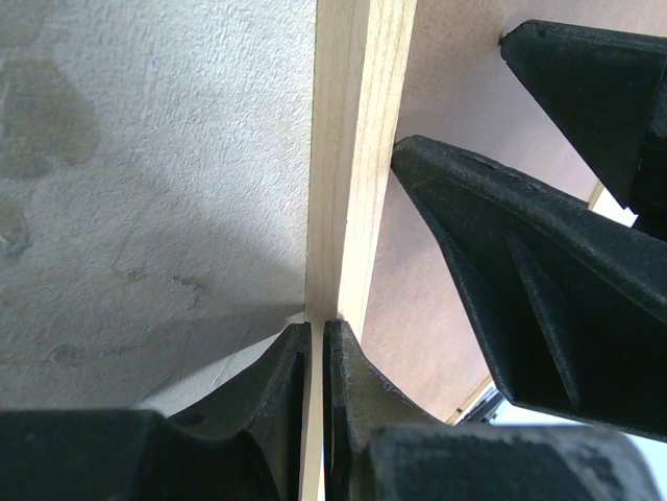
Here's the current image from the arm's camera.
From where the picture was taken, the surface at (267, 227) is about 0.118 metres away.
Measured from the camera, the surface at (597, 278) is 0.090 metres away.
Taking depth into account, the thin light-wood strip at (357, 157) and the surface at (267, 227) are 0.030 metres apart.
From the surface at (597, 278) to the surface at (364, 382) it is 0.052 metres.
